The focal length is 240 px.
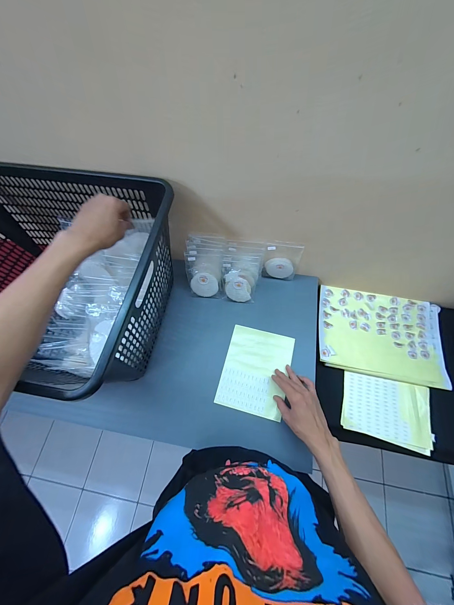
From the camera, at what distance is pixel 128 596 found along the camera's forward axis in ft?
0.630

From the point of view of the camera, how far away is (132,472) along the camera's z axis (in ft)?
5.028

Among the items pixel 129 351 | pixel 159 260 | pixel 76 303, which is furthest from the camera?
pixel 76 303

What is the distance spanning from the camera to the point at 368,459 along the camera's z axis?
51.75 inches

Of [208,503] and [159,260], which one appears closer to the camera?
[208,503]

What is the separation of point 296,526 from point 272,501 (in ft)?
0.179

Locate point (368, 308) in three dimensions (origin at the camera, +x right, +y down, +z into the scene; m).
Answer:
(0.428, 0.019, 0.741)

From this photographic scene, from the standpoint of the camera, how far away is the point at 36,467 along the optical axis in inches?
54.18

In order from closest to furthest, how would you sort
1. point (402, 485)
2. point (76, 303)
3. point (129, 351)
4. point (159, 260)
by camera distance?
point (129, 351)
point (159, 260)
point (76, 303)
point (402, 485)

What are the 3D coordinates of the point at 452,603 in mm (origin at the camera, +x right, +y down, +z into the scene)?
(974, 1299, 1057)

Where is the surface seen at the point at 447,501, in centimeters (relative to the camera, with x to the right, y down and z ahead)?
(107.4, 96.9, 119.4)

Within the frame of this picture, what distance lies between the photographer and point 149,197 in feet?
1.717

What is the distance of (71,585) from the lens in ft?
0.660

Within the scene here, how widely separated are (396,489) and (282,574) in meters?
1.614

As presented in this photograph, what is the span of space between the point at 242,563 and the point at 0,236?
882mm

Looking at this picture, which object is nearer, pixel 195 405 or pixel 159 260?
pixel 159 260

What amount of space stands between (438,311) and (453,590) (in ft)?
4.356

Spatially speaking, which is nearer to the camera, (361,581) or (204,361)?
(361,581)

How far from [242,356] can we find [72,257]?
17.44 inches

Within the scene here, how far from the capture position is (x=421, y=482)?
127.7cm

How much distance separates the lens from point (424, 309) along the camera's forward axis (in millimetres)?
746

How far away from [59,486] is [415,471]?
1945 mm

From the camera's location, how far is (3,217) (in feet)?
2.112
